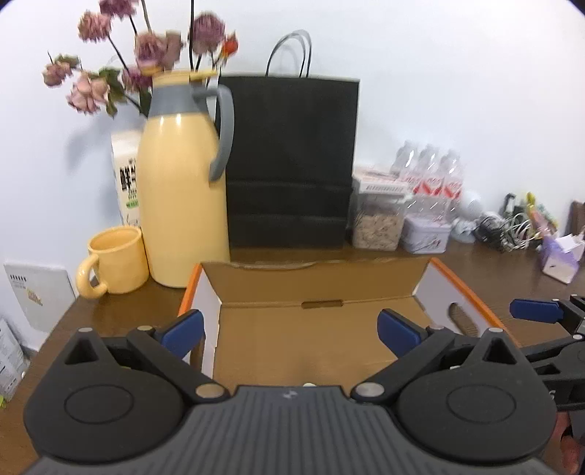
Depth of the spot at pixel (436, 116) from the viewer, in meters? Approximately 0.544 m.
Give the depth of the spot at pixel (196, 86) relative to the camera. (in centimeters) The camera is 30.6 cm from the spot at pixel (196, 86).
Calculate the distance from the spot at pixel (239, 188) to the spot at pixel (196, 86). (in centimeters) I'd say 21.3 cm.
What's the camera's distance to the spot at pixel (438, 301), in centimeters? I'd say 33.7 cm.
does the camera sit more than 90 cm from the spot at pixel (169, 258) no
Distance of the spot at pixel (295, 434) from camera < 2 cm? no
